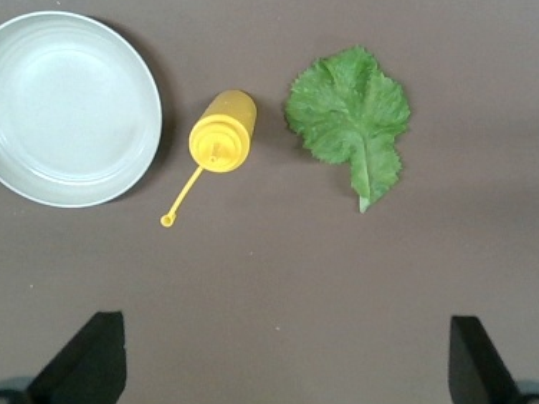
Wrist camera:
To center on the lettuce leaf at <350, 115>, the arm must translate right.
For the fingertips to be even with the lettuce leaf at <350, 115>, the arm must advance 389 mm.
